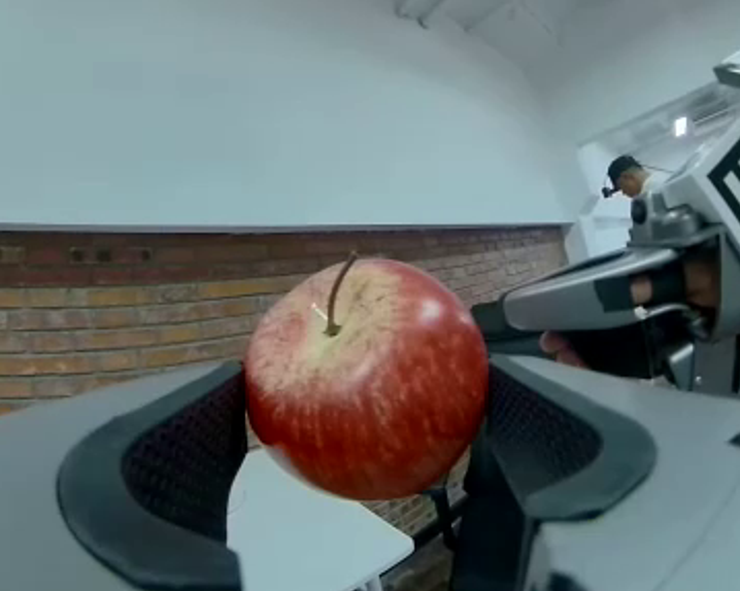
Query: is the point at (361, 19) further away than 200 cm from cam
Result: No.
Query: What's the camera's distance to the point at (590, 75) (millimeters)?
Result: 1993 mm.
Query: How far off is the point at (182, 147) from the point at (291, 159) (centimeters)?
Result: 34 cm.
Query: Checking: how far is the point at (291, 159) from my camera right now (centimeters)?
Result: 91 cm.
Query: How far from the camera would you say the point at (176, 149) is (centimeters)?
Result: 70 cm.
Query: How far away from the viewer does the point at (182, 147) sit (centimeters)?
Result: 71 cm.
